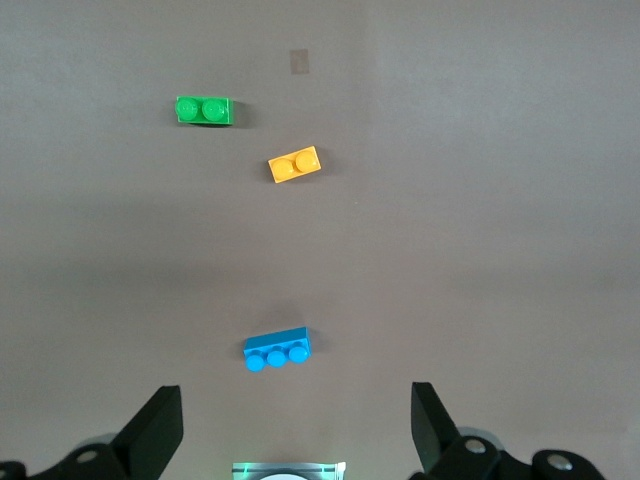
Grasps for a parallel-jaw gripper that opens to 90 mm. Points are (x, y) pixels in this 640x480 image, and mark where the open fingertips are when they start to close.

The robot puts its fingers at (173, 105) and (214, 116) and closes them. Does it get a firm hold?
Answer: No

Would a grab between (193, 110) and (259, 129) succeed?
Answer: No

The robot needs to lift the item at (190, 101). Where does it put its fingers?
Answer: [[206, 90], [208, 131]]

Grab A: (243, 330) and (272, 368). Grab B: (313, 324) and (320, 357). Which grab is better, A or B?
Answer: A

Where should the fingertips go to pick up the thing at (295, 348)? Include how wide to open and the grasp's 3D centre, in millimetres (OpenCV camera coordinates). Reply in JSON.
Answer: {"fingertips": [[272, 326], [289, 365]], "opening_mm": 71, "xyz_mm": [-63, 152, 580]}

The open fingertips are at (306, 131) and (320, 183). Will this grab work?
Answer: Yes

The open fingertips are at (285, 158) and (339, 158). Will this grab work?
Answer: No

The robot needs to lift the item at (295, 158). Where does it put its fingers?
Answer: [[288, 145], [301, 182]]

